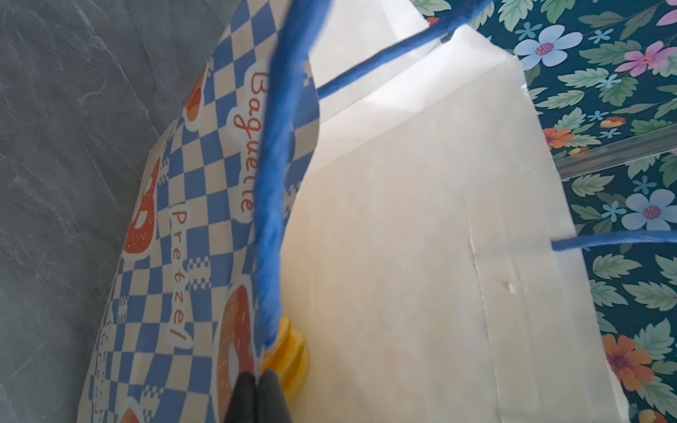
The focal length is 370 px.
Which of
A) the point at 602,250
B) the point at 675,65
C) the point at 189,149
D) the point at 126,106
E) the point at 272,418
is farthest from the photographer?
the point at 602,250

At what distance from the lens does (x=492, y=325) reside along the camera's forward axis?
0.217 meters

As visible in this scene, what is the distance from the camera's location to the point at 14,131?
0.843 feet

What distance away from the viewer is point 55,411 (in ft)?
0.808

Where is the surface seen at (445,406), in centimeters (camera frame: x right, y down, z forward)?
(5.3, 9.5, 21.9)

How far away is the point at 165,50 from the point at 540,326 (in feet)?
1.299

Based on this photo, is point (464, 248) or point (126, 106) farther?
point (126, 106)

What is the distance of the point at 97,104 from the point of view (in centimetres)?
30.9

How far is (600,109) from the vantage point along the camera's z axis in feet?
2.602

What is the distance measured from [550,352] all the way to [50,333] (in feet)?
1.044

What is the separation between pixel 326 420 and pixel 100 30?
1.263ft

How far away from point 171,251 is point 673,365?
93.7 centimetres

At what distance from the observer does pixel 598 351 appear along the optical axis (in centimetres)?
19.1

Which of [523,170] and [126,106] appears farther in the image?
[126,106]

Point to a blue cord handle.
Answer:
(276, 166)

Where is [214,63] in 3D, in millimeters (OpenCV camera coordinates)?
(-51, -56, 141)

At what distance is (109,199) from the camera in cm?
30.0

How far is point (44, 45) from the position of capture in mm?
286
